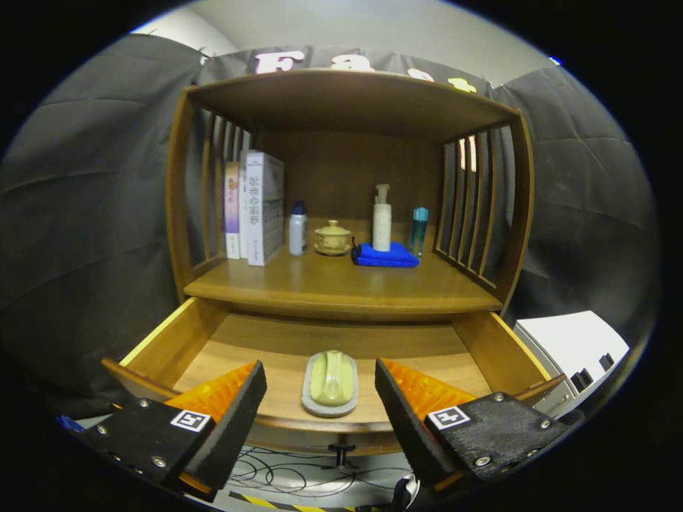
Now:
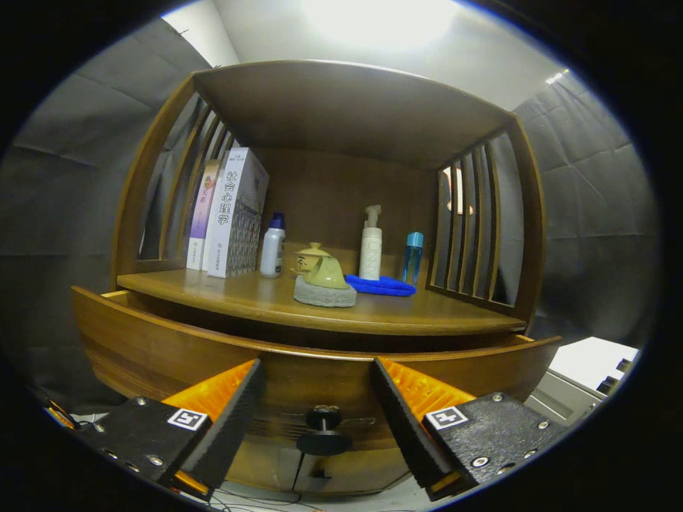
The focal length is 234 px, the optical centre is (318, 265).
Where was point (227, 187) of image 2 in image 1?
[251, 191]
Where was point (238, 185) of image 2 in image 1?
[261, 188]
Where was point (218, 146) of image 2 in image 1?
[231, 145]
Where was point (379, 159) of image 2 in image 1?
[385, 134]
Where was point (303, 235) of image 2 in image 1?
[321, 209]
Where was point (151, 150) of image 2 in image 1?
[178, 179]
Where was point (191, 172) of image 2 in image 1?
[214, 176]
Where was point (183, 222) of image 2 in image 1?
[217, 221]
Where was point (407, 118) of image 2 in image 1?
[409, 108]
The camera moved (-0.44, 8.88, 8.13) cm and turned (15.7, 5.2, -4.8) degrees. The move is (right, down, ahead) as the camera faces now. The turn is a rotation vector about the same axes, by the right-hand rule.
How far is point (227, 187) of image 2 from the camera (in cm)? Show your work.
Match in image 1: (251, 191)
Lens distortion: too large to triangulate
Depth ≈ 33.9 cm
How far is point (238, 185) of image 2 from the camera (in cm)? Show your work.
Match in image 1: (261, 188)
Lens distortion: too large to triangulate
Depth ≈ 34.1 cm
